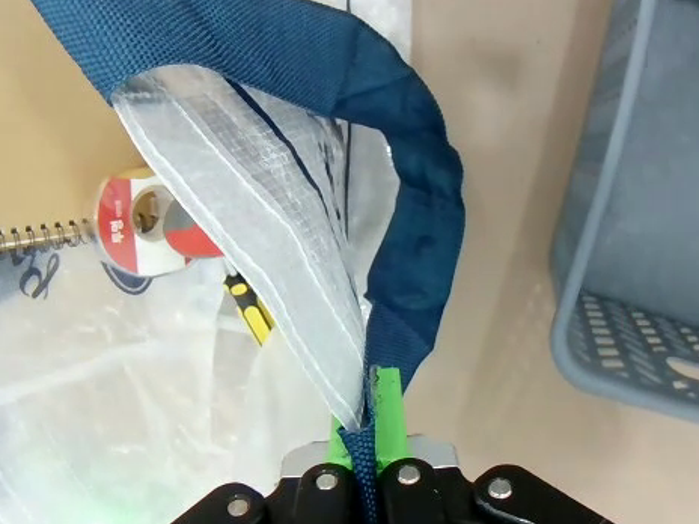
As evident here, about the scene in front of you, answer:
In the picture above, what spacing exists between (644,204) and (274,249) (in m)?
0.271

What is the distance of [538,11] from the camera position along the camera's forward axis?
0.295 metres

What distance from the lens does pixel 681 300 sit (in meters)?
0.301

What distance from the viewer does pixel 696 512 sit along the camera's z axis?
31.9 cm

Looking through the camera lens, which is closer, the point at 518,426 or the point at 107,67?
the point at 107,67

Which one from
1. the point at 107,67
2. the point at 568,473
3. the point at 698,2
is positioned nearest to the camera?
the point at 107,67

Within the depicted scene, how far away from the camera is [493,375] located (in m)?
0.339

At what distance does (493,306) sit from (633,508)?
0.190 meters

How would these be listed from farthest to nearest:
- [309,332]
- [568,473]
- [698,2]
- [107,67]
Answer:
1. [568,473]
2. [698,2]
3. [309,332]
4. [107,67]

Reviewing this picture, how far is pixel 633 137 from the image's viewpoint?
293 millimetres

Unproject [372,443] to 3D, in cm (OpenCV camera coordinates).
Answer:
(0.5, 4.1, 11.8)

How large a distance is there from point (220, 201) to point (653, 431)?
1.112 ft

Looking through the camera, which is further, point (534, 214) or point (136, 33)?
point (534, 214)

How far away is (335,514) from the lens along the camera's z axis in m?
0.091

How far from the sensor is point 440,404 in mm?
351

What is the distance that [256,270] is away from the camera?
0.110 meters

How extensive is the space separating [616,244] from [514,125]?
0.096 m

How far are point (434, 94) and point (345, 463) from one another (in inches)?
10.04

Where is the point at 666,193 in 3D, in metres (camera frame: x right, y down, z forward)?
(0.193, -0.045, 0.293)

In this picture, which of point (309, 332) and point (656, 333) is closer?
point (309, 332)

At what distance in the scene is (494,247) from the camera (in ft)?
1.069

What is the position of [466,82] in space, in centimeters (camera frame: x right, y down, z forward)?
(6.9, -11.0, 31.3)

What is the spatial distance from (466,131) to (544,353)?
0.485 feet
